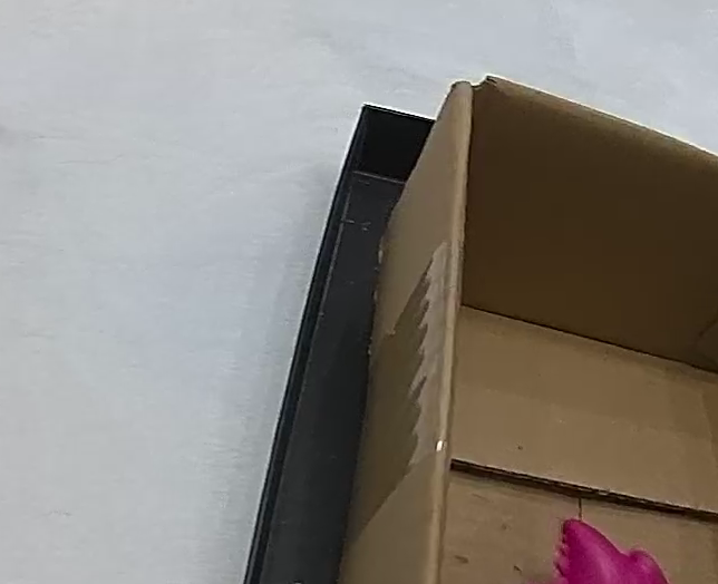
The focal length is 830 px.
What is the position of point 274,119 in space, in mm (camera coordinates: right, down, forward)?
(-37, -77, 359)

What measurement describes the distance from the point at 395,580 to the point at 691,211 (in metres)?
0.165

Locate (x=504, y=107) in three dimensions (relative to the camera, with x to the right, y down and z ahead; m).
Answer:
(0.041, -0.054, 0.233)

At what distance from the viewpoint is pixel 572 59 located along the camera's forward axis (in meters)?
0.446

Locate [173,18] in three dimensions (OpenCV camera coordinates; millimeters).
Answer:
(-93, -141, 398)

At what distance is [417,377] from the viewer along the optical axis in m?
0.173

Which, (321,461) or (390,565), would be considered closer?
(390,565)

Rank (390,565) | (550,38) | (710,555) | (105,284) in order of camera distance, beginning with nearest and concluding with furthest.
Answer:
(390,565) → (710,555) → (105,284) → (550,38)

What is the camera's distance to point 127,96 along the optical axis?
354 mm

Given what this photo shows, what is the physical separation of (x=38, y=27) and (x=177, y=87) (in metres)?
0.089

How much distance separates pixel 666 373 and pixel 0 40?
1.101 ft

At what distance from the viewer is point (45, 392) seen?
0.252 metres

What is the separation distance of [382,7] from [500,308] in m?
0.222

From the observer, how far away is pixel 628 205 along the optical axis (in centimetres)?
25.3

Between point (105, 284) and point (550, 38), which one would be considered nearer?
point (105, 284)

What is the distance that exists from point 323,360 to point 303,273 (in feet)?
0.137

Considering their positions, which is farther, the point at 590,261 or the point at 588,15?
the point at 588,15

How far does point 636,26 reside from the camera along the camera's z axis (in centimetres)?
49.1

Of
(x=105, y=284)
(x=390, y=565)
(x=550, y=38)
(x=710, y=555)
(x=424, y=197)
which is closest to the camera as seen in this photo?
(x=390, y=565)

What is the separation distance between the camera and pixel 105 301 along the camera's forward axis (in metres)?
0.280

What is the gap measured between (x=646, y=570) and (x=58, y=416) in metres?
0.180

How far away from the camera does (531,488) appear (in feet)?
0.825

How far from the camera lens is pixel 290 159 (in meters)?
0.343
